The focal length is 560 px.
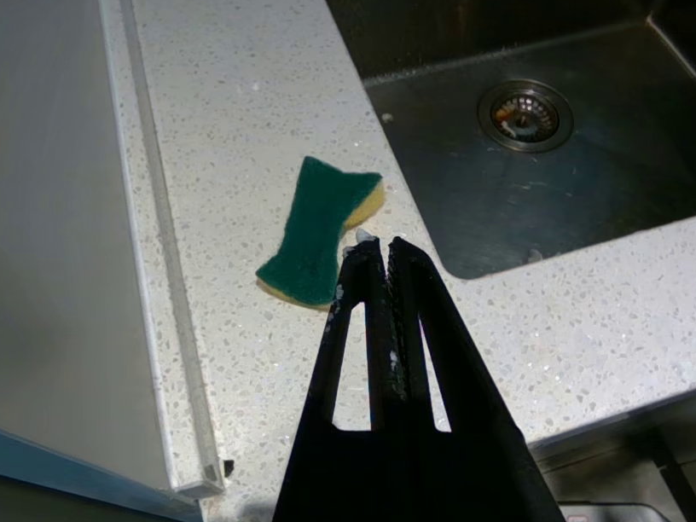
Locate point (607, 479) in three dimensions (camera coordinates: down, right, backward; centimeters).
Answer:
(41.0, 48.5, -102.5)

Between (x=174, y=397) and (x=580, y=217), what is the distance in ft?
1.658

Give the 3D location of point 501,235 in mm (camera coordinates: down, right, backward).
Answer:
(-27, 168, -617)

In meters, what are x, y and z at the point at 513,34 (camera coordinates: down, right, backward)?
(-0.286, 0.209, -0.715)

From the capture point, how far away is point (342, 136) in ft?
1.261

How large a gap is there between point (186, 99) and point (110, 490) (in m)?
0.283

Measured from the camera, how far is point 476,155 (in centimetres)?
67.7

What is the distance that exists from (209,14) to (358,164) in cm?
19.3

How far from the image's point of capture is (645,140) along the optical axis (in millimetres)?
657

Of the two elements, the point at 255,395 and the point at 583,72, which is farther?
the point at 583,72

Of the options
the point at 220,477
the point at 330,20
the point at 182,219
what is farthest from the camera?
the point at 330,20

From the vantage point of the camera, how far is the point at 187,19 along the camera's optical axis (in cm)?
44.3

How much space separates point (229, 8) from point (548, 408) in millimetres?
382

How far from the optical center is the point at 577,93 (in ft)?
2.300

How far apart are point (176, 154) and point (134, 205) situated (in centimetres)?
6.8

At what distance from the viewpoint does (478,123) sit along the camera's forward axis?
693 mm

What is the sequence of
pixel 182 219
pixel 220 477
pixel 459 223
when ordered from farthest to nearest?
pixel 459 223, pixel 182 219, pixel 220 477

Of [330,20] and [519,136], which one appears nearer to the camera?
[330,20]

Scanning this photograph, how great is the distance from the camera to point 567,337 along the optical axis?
12.33 inches

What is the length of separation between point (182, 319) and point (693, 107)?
2.165ft

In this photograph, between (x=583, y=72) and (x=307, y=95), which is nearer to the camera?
(x=307, y=95)

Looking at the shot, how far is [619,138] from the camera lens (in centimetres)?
66.3

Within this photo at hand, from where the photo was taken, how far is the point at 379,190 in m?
0.343
